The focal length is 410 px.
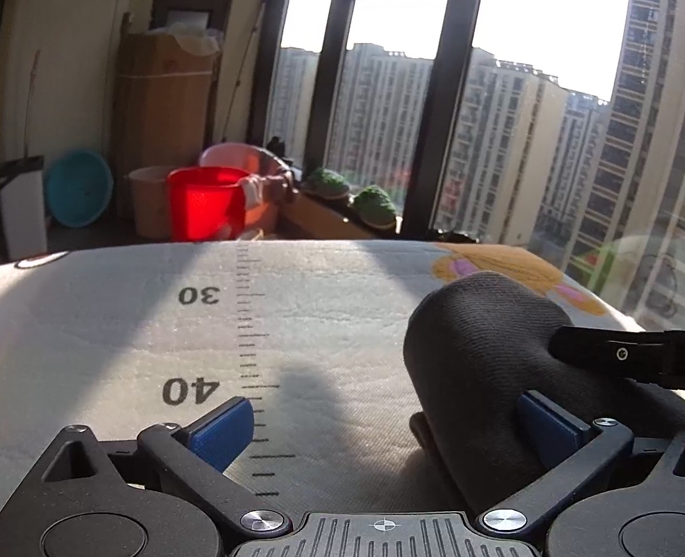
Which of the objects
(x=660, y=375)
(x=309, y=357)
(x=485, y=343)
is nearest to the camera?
(x=660, y=375)

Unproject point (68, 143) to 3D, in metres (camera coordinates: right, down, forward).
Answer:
(-1.401, -0.692, 1.662)

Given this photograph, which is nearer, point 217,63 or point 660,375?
point 660,375

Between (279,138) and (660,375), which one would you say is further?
(279,138)

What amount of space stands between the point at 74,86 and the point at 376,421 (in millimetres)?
2181

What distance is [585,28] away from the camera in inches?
33.32

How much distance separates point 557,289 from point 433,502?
12.53 inches

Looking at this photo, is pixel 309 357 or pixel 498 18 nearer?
pixel 309 357

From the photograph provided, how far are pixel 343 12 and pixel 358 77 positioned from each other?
1.086ft

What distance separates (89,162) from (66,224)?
0.313m

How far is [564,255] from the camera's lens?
1048mm

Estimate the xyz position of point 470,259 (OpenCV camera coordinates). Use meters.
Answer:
(0.136, -0.021, 0.423)

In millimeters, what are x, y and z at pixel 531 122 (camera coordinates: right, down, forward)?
(536, -462, 1047)

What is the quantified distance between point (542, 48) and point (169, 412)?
49.73 inches

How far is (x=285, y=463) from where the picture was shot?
0.171 m

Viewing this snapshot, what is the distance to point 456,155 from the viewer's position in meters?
1.264

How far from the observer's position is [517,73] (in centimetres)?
104.2

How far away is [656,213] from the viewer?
82.1 centimetres

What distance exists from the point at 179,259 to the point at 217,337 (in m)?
0.114

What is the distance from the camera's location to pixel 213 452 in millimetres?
105

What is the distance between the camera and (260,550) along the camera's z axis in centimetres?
5.0

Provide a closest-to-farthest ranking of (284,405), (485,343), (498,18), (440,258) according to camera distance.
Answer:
1. (485,343)
2. (284,405)
3. (440,258)
4. (498,18)

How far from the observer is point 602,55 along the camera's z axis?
2.730 feet
